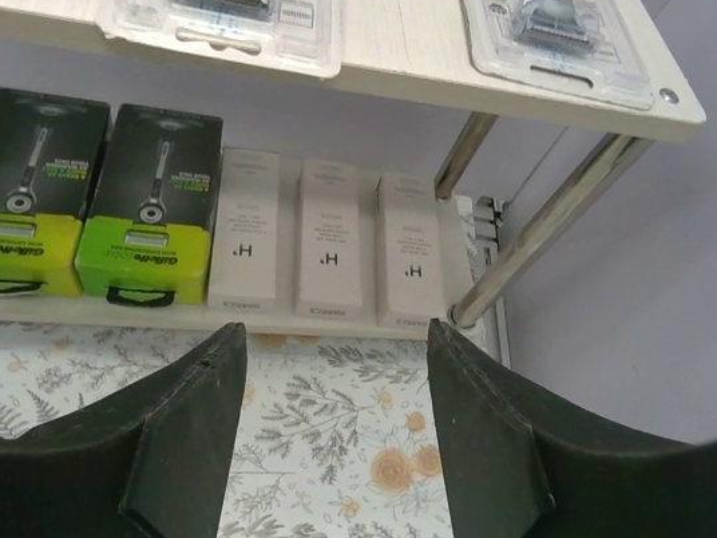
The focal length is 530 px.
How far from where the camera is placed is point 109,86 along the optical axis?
1.790 feet

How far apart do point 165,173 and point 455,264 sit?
0.974 feet

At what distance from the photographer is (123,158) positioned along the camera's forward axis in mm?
458

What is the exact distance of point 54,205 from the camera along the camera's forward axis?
0.42 m

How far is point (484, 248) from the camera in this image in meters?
0.68

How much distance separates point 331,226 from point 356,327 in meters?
0.10

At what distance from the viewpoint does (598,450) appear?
6.2 centimetres

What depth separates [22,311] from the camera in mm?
419

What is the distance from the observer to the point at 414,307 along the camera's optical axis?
1.577ft

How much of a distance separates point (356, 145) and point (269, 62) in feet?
1.32

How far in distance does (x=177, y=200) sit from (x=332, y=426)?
10.00 inches

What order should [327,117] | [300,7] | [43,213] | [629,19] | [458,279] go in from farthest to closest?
1. [327,117]
2. [458,279]
3. [43,213]
4. [629,19]
5. [300,7]

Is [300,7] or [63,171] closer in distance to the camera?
[300,7]

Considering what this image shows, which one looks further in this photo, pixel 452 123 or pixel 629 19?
pixel 452 123

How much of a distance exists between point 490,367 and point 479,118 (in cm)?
43.7

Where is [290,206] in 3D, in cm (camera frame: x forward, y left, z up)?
(51.7, 6.7, 6.1)

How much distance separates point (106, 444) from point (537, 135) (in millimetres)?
634

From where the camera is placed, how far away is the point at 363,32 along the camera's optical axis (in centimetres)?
25.2

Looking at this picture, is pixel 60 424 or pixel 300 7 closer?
pixel 60 424

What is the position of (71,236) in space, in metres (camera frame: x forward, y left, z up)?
(0.407, 0.228, 0.026)

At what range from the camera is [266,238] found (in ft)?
1.56

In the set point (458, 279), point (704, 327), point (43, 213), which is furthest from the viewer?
point (458, 279)

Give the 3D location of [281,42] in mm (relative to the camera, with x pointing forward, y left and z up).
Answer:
(231, 34, 101)
